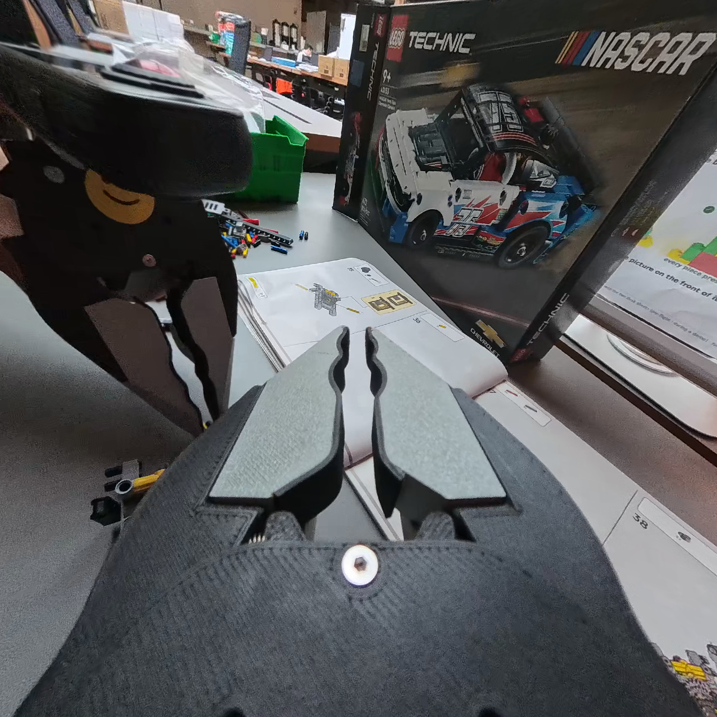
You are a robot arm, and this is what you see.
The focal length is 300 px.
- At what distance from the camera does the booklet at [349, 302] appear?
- Around 0.351 m.
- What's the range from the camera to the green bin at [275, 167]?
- Around 0.503 m.
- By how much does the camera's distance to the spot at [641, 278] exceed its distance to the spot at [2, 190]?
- Around 0.175 m.
